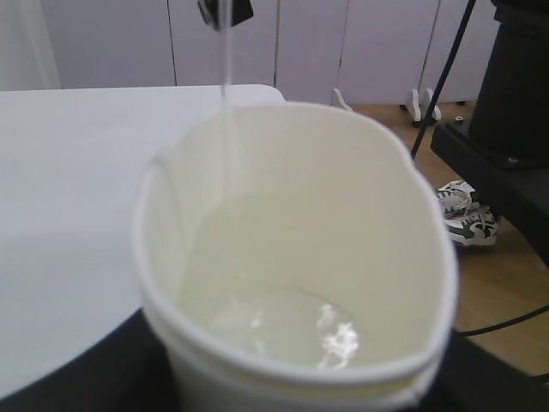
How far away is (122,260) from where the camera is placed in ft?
0.874

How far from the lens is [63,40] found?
142.5cm

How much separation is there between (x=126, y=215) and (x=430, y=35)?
2022mm

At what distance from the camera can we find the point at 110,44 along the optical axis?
1471mm

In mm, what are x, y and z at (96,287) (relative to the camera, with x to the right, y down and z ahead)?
(-104, 56, 249)

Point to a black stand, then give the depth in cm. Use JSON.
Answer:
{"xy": [515, 120], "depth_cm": 30.0}

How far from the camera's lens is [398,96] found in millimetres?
2134

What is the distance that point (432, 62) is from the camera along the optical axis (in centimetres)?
207.8

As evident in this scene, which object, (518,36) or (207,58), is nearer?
(518,36)

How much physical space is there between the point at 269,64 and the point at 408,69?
2.400ft

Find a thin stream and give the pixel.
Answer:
(226, 78)

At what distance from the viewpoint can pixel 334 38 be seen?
6.013 ft

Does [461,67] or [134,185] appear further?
[461,67]

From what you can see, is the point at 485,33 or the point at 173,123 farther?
the point at 485,33

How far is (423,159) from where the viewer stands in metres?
1.796

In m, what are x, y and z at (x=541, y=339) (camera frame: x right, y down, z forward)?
(0.667, 0.368, 1.061)

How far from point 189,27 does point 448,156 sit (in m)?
1.373

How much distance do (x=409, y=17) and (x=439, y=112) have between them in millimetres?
533

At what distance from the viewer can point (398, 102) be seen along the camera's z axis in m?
2.158
